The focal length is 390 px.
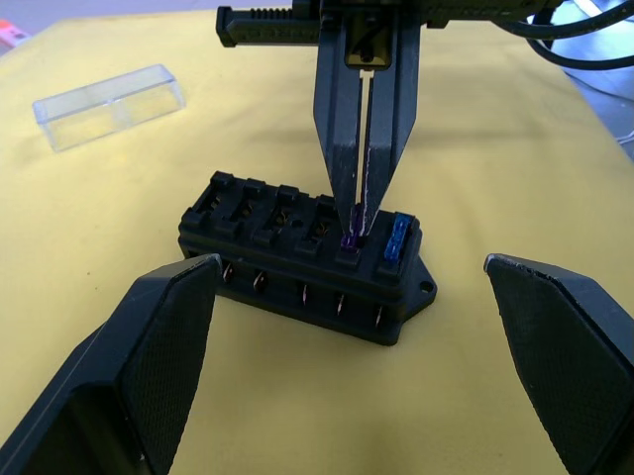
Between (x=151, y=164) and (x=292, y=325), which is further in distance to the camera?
(x=151, y=164)

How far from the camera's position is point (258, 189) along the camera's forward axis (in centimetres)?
16.3

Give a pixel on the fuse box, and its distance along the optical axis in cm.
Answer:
[302, 252], 14.0 cm

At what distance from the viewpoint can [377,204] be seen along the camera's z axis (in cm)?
13.4

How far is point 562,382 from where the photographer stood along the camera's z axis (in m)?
0.07

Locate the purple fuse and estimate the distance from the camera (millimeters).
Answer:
(351, 238), 140 millimeters

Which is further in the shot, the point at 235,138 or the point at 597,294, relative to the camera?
the point at 235,138

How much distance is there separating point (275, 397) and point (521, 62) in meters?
0.30

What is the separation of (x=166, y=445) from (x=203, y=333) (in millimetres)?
25

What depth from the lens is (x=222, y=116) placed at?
0.896ft

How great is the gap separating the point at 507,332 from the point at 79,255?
18.5cm

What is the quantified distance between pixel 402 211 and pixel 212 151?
0.407 ft

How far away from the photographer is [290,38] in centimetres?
15.6

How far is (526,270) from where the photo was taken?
0.279 ft

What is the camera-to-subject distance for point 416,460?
0.375 feet

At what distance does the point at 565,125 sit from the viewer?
9.35 inches

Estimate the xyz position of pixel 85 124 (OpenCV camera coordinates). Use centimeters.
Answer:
(-15.7, -7.5, 26.9)

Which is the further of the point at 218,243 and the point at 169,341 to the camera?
the point at 218,243

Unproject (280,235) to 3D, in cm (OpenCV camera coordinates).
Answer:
(-1.3, 0.0, 14.9)
